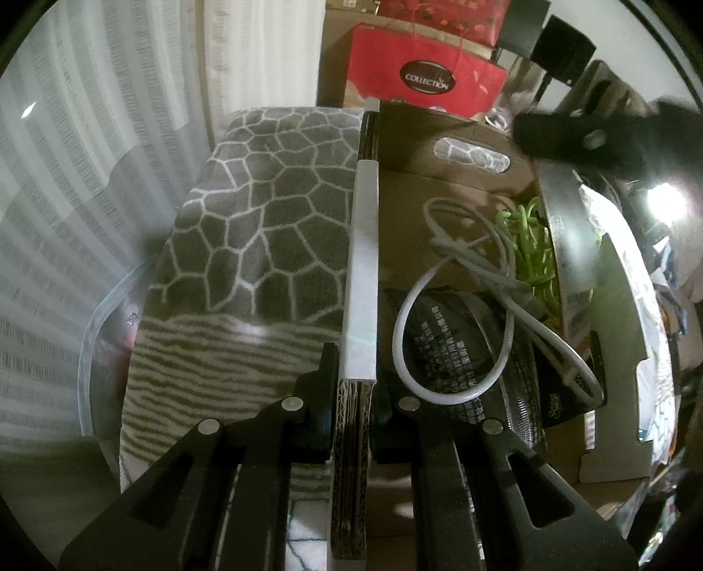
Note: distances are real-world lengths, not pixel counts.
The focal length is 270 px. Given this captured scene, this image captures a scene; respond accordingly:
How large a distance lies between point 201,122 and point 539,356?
368mm

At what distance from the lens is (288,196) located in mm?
180

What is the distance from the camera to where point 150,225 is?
29.2cm

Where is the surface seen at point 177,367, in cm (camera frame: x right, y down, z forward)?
(-9.3, 4.5, 11.9)

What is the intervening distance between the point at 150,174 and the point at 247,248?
240mm

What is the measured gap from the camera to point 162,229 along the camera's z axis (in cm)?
31.7

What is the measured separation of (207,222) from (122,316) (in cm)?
29.4

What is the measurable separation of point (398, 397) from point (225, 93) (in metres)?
0.30

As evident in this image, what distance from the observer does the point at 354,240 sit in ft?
0.30

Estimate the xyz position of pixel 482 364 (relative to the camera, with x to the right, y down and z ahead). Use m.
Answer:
(0.054, 0.033, 0.097)

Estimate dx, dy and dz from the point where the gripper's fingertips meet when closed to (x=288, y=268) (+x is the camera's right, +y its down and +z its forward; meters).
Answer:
(-0.036, -0.043, 0.024)

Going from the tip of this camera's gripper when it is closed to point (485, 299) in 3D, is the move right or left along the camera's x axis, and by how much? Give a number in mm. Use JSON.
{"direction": "right", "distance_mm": 63}

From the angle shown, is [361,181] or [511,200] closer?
[361,181]

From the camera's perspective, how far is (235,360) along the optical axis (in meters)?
0.13

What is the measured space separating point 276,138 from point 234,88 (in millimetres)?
93

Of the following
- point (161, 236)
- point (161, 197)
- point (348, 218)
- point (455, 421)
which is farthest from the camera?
point (161, 236)

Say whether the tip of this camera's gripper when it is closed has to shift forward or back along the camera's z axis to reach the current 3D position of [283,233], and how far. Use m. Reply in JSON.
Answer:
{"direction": "forward", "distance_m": 0.035}

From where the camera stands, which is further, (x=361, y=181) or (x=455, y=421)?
(x=361, y=181)

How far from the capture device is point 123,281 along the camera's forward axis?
0.28 metres

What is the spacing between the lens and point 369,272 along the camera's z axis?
0.09 metres

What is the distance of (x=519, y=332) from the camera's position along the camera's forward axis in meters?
0.11

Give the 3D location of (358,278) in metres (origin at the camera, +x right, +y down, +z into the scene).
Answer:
(0.002, -0.001, 0.084)

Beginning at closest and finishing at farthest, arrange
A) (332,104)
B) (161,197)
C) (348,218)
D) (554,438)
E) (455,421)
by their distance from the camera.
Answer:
1. (455,421)
2. (554,438)
3. (348,218)
4. (161,197)
5. (332,104)

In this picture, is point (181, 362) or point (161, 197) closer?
point (181, 362)

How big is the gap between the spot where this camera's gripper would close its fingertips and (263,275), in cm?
6.7

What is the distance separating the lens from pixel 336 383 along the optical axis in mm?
83

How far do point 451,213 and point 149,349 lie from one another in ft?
0.72
